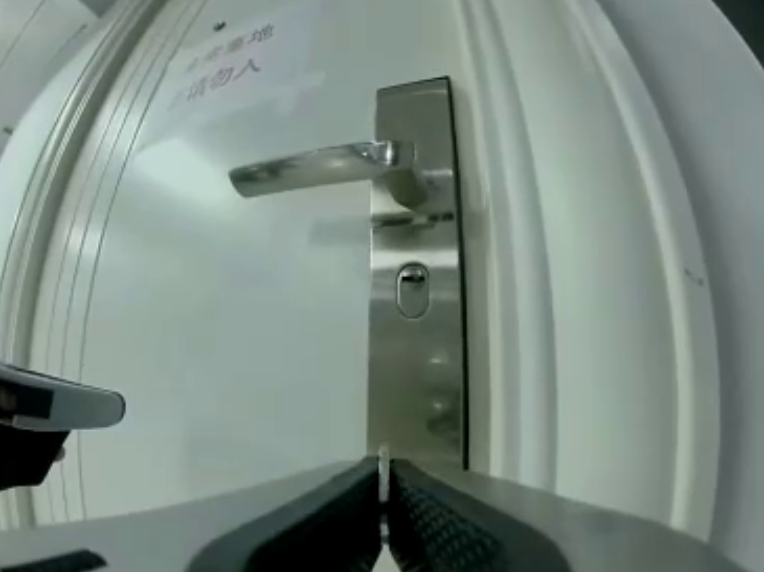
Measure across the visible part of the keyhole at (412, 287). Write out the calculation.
Real size ≈ 4.1 cm
Opposite edges: (412, 262), (412, 319)
Size in the image = 319 - 262 = 57 px
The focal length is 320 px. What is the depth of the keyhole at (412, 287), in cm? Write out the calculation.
Distance from the camera = focal length · real size / size in the image = 320 · 4.1 / 57 = 23.0 cm
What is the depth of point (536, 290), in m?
0.181
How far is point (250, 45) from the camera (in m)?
0.367
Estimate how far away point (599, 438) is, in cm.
14.6
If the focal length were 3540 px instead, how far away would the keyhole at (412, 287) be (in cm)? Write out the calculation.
Distance from the camera = focal length · real size / size in the image = 3540 · 4.1 / 57 = 254.6 cm
